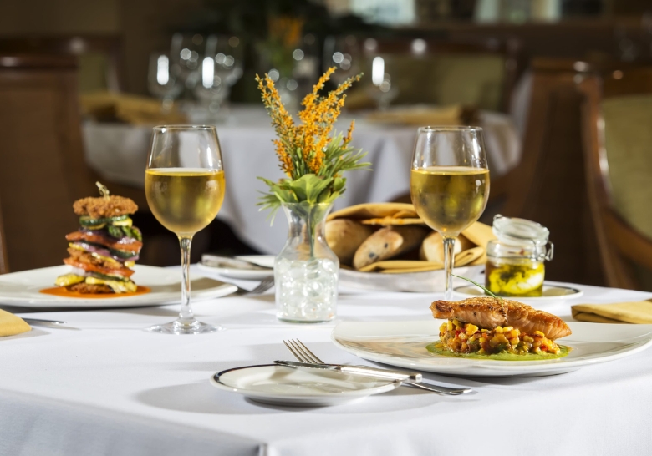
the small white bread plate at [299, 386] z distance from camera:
3.8 feet
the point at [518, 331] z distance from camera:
4.1 feet
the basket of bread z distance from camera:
5.4 feet
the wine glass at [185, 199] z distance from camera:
4.6 feet
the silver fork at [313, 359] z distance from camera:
4.1 feet
